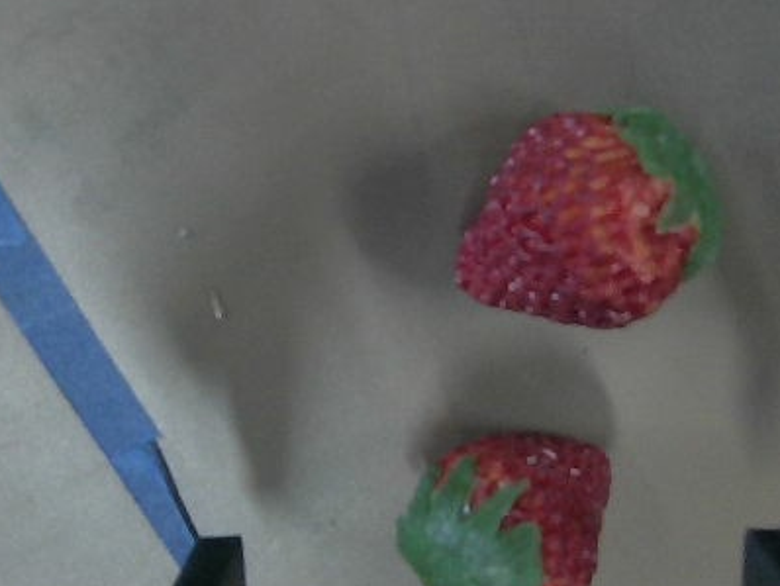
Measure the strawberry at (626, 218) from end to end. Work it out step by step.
Actual size ≈ 3.5 cm
Opposite edges: (479, 218), (720, 218)
Size in pixels = 720 − 479 = 241 px
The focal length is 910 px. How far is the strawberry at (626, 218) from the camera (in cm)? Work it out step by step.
Depth = focal length × actual size ÷ size in pixels = 910 × 3.5 ÷ 241 = 13.2 cm
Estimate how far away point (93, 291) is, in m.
0.14
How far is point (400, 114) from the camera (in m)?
0.14
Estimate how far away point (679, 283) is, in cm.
13.0
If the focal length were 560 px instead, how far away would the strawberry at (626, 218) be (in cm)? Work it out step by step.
Depth = focal length × actual size ÷ size in pixels = 560 × 3.5 ÷ 241 = 8.1 cm
